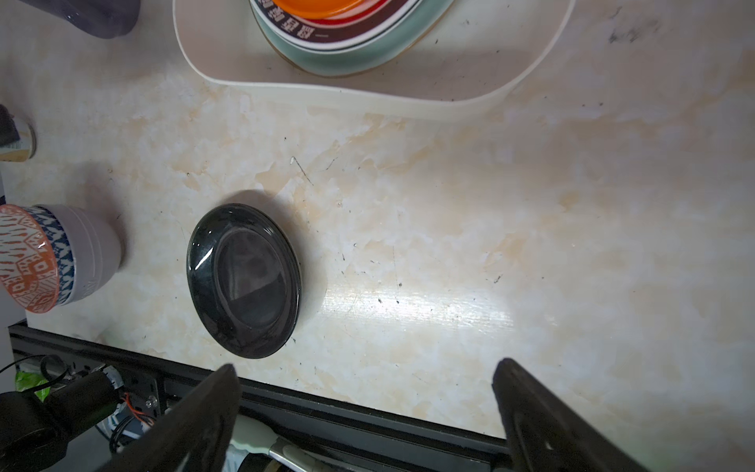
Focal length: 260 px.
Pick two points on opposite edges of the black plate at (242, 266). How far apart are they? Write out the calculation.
Actual span ~ 15.2 cm
Opposite edges: (218, 206), (270, 354)
Span in pixels = sqrt((270 - 218)**2 + (354 - 206)**2) = 157 px
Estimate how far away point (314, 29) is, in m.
0.20
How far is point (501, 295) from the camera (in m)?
0.21
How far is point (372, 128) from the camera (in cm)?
23.4
